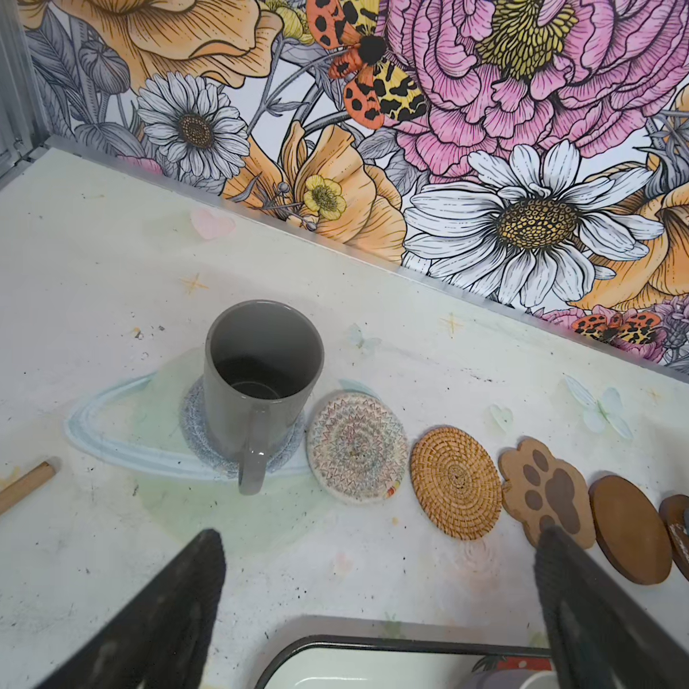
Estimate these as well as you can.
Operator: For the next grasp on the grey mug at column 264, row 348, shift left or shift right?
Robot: That's left.
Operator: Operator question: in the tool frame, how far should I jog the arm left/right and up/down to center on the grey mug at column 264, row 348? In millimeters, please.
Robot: Go 96 mm left and 71 mm down.
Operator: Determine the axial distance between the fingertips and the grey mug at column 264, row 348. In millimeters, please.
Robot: Roughly 227 mm.
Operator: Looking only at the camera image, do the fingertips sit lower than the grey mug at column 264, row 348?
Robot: Yes.
